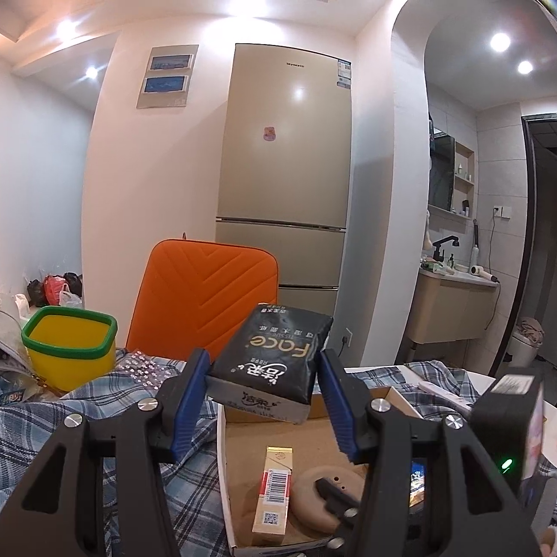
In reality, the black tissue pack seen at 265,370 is 4cm wide.
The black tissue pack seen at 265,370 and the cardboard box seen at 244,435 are 22cm apart.
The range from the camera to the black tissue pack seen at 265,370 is 10cm.
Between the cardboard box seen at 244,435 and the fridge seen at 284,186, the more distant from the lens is the fridge.
